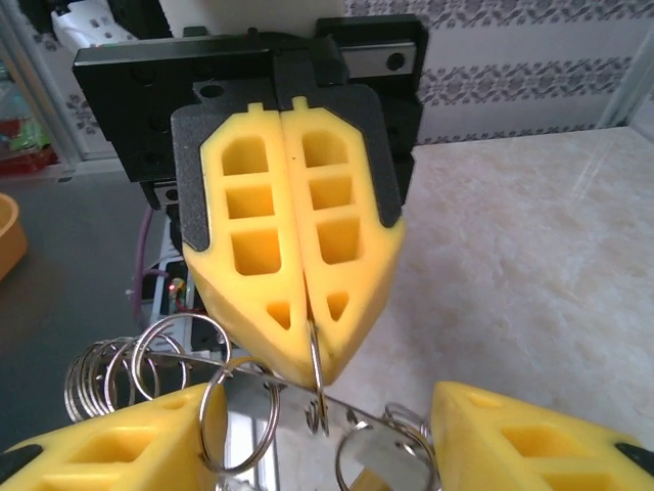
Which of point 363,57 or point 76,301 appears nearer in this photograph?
point 363,57

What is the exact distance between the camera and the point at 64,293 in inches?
18.75

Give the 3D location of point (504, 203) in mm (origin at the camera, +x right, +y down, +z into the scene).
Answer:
(264, -70, 596)

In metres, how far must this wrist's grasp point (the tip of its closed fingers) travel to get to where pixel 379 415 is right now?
0.318

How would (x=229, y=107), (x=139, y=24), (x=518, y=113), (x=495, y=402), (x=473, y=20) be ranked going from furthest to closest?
(x=518, y=113)
(x=473, y=20)
(x=139, y=24)
(x=229, y=107)
(x=495, y=402)

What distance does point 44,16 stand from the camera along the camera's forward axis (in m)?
0.362

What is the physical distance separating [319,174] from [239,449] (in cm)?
34.0

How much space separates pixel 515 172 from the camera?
64.9cm

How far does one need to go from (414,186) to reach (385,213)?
55.2cm

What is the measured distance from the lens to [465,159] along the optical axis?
67.6 centimetres

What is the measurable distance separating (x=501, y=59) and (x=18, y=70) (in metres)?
0.747

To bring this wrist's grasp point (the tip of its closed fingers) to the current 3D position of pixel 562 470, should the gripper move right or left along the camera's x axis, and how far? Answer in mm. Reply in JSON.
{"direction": "right", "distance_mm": 33}

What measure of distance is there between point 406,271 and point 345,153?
0.421 m

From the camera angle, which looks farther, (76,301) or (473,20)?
(473,20)

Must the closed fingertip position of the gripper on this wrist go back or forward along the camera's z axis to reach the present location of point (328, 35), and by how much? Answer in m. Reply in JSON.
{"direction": "forward", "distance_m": 0.025}

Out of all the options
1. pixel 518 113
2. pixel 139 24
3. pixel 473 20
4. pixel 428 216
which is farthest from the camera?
pixel 518 113

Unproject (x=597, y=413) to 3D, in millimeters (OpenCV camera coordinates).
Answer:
(260, 158, 382)

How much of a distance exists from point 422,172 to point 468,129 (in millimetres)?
207

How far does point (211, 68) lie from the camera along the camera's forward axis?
108mm

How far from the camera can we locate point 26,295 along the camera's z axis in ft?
1.552

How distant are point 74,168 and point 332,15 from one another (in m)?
0.670

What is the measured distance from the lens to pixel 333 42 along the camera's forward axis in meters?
0.113

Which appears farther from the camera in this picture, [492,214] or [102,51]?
[492,214]

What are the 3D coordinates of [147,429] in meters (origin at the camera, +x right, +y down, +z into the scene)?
(-0.032, 0.032, 0.070)

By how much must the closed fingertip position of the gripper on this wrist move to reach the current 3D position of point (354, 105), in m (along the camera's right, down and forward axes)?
(0.006, -0.071, 0.008)

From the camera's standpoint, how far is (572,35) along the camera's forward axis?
678 millimetres

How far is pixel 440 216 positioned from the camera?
57.6 centimetres
